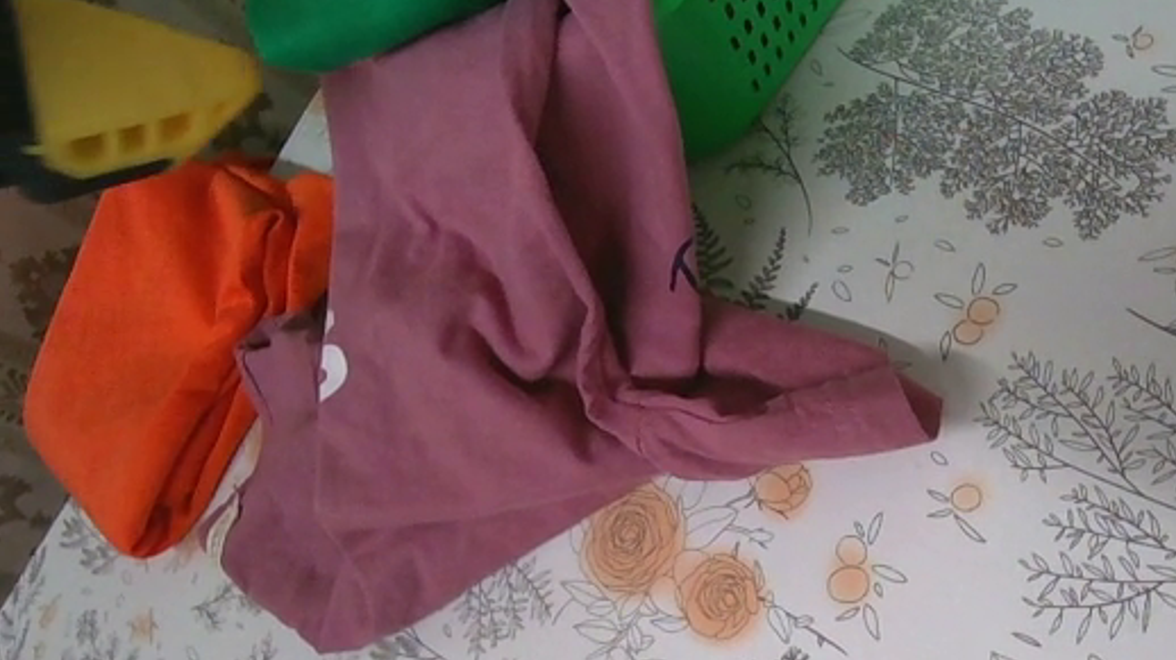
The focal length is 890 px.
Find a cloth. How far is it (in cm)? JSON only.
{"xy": [200, 252], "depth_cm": 44.3}
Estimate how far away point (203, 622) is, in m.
0.397
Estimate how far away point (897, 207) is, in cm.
29.5
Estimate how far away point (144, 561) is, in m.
0.436
